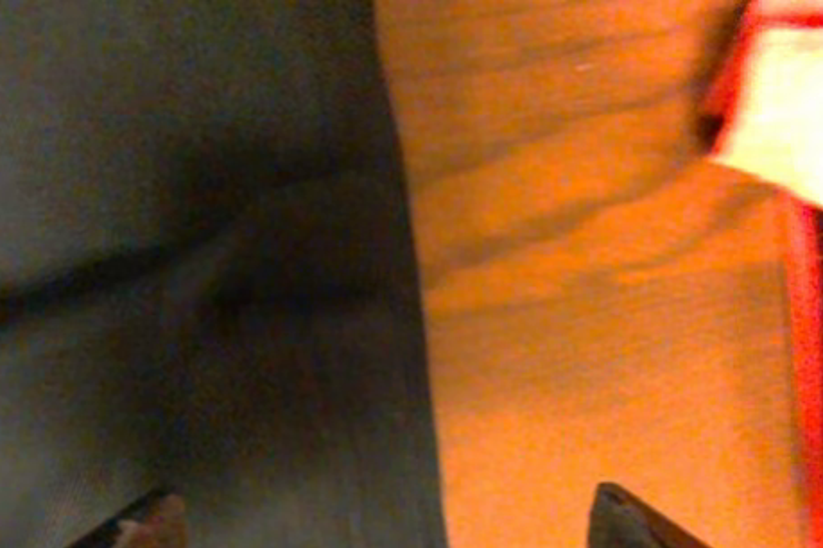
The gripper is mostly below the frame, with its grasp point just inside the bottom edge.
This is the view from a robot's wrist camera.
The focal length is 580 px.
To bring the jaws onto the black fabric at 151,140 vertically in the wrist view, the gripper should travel 53 mm up.
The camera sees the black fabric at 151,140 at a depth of 133 mm.
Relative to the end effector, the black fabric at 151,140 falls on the left.
